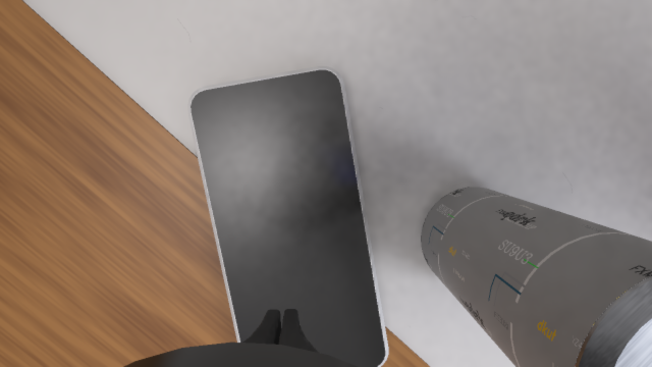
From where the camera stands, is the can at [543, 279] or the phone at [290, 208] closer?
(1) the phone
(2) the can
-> 2
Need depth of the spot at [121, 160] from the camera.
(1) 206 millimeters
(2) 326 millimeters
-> 1
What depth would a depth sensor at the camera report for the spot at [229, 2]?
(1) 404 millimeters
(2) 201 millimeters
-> 2
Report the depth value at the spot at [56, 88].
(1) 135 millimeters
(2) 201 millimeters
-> 2
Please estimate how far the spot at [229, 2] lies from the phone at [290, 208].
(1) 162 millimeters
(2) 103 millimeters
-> 2
